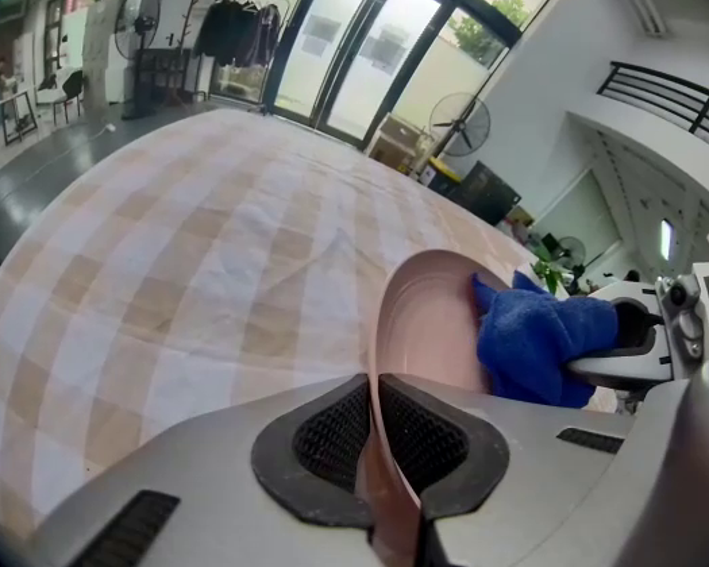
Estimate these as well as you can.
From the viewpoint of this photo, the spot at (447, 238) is 11.8 inches away.
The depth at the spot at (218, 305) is 4.3 inches.
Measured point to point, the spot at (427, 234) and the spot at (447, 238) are 1.9 inches apart.
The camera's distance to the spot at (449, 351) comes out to 6.2 inches.
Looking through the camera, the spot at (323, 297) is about 5.7 inches away.
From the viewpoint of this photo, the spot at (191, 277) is 4.3 inches away.
